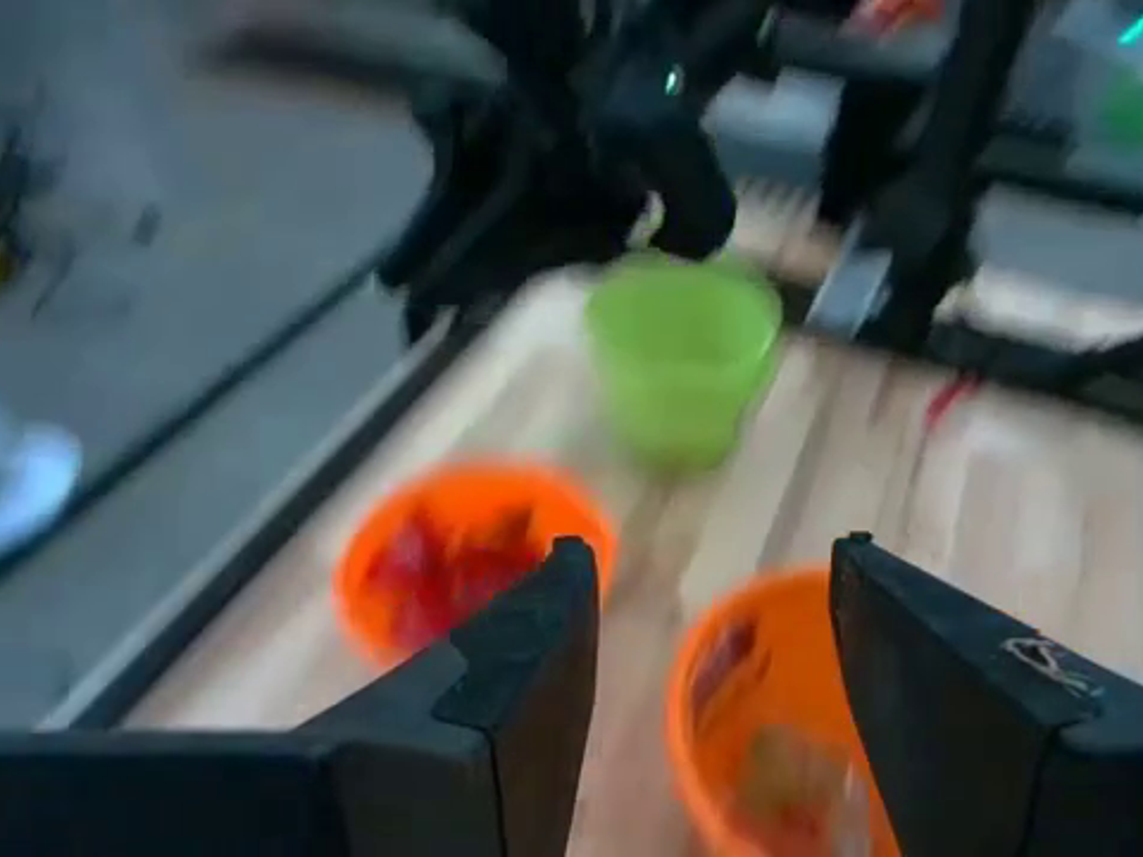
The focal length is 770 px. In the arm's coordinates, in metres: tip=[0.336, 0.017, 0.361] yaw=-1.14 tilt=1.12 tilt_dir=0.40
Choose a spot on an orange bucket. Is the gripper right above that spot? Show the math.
Orange bucket: pixel (753, 686)
Spot straight below the gripper: below the image
Gap right in the image ≈ 0.068 m
Gap up in the image ≈ 0.137 m
Image right, in the arm's axes = (cos(yaw), sin(yaw)) = (cos(-1.14), sin(-1.14)) = (0.418, -0.909)
Image up, in the arm's axes = (-sin(yaw), cos(yaw)) = (0.909, 0.418)
Move = gap right × image right + gap up × image up = 0.068 × (0.418, -0.909) + 0.137 × (0.909, 0.418) = (0.153, -0.005) m
New position = tip + move = (0.336, 0.017) + (0.153, -0.005) = (0.489, 0.012) m
Length of the move = √(0.153² + (-0.005)²) = 0.153 m
Lined up (within 0.02 m)? 0.153 ≥ 0.02, so no
